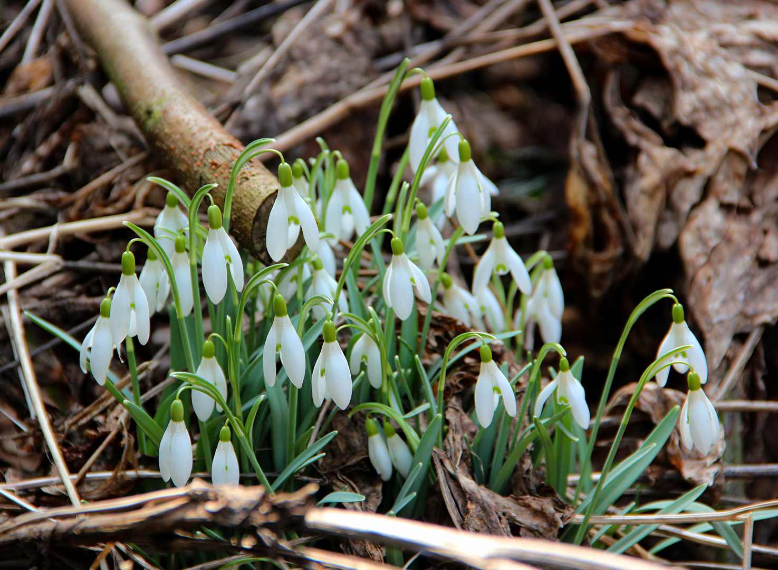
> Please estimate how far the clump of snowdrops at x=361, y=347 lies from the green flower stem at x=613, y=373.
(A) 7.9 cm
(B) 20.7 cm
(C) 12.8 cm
A
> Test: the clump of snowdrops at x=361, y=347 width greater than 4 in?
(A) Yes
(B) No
A
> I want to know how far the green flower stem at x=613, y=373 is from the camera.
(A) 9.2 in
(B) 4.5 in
A
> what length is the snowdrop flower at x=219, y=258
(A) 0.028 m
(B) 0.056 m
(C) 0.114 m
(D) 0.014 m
A
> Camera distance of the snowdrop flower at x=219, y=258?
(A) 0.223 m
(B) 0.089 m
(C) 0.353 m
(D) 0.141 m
A
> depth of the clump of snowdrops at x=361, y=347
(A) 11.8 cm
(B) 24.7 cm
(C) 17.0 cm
B
